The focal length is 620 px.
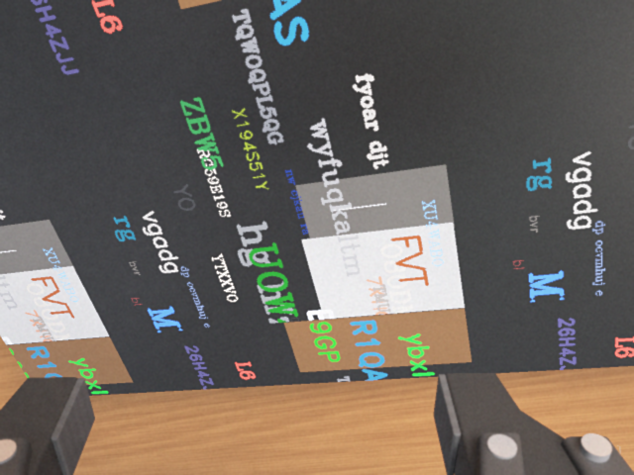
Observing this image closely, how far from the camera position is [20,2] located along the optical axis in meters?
0.160

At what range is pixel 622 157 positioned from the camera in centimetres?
15.8

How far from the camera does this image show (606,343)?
190mm

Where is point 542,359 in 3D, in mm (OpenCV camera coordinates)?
(72, 39, 197)

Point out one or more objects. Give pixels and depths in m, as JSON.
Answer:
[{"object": "book", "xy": [314, 189], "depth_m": 0.176}]

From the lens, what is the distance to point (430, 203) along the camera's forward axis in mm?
173

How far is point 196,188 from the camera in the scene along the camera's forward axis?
18.2 cm

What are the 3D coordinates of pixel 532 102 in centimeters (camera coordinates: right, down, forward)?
(5.4, -3.4, 15.4)

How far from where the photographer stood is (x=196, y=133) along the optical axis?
0.172 metres

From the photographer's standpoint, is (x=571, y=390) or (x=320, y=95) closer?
(x=320, y=95)

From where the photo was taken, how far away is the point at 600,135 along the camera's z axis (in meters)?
0.155

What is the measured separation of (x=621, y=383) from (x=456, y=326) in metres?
0.073

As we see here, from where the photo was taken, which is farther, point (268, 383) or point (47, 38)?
point (268, 383)

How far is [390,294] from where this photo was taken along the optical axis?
0.631 ft

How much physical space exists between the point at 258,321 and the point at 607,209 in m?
0.112

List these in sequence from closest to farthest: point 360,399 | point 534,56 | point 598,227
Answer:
point 534,56 < point 598,227 < point 360,399

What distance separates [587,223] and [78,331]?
0.570 feet

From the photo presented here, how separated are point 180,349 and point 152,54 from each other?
0.347 feet
